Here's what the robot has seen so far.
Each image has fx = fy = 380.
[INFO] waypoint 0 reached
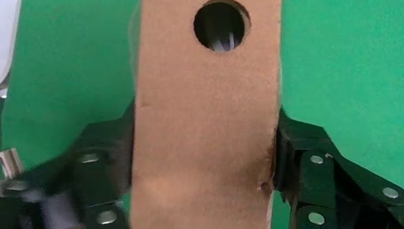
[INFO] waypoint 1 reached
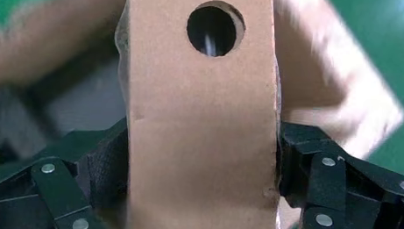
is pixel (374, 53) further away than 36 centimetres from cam Yes.
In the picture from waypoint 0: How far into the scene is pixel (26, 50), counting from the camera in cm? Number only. 37.0
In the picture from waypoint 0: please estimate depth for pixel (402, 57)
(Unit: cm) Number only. 34.8
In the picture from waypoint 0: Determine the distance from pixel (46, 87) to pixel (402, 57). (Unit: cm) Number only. 33.4
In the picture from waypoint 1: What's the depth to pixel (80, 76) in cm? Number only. 59.6
